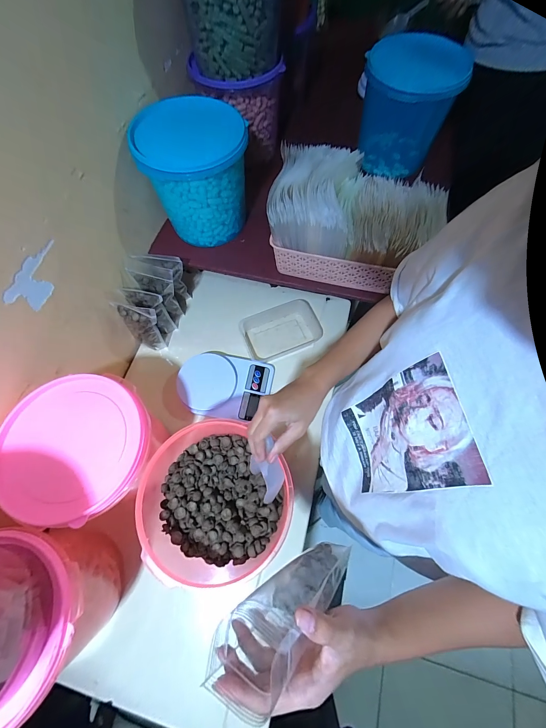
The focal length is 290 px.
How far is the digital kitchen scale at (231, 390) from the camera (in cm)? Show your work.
Endpoints: (176, 384), (272, 384)
True size ≈ 20.8 cm
Size in pixels = 272 − 176 = 96 px
Distance from the camera = focal length × true size ÷ size in pixels = 290 × 20.8 ÷ 96 = 62.8 cm
